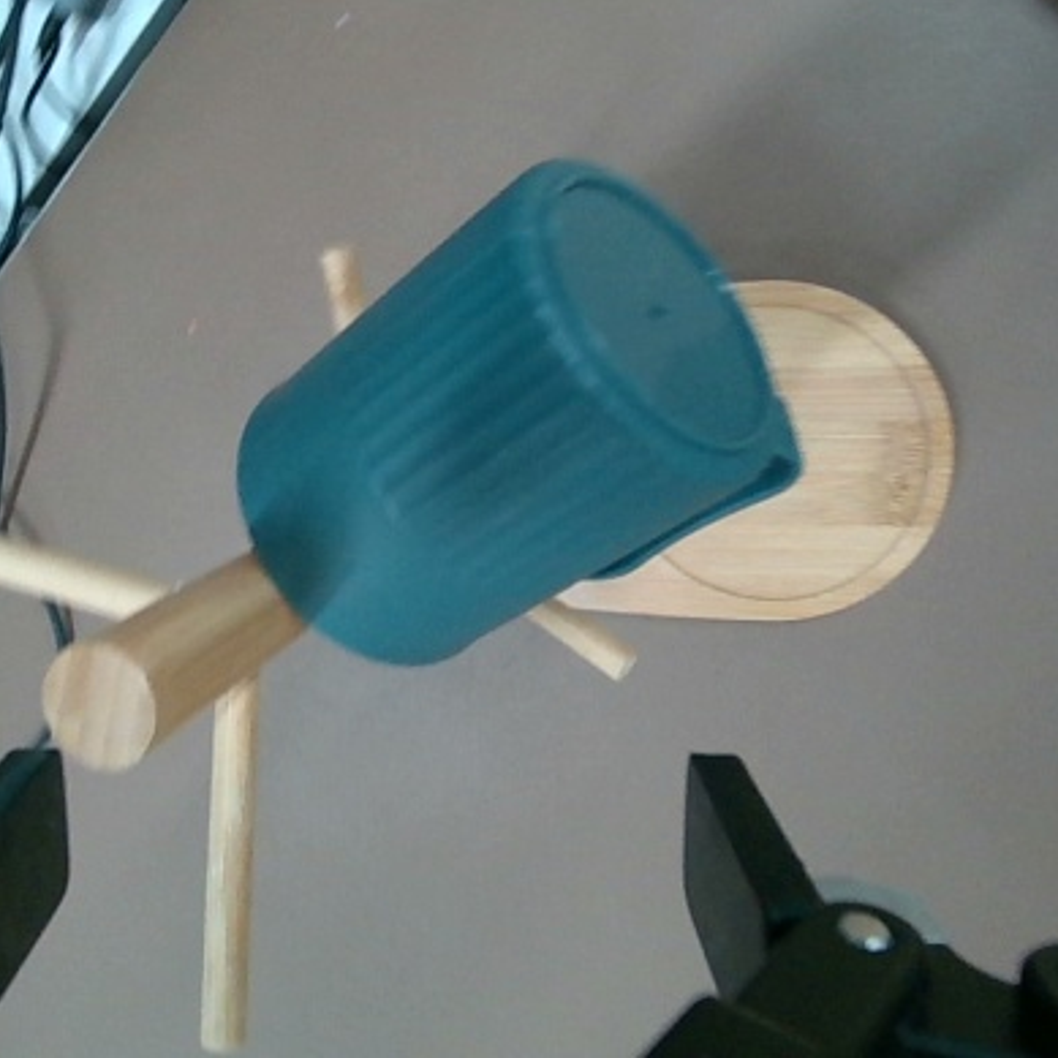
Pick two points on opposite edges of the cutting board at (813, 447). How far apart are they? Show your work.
True size ≈ 13.7 cm
Edge pixels: (717, 620), (886, 318)
Size in the image = sqrt((886 - 717)^2 + (620 - 318)^2) = 346 px
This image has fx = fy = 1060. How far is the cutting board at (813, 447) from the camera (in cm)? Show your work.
Distance from the camera = focal length * true size / size in the image = 1060 * 13.7 / 346 = 42.0 cm
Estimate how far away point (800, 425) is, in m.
0.42
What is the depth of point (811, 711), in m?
0.44
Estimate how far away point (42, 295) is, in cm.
52.1
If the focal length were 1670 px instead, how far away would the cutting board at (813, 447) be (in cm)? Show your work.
Distance from the camera = focal length * true size / size in the image = 1670 * 13.7 / 346 = 66.1 cm
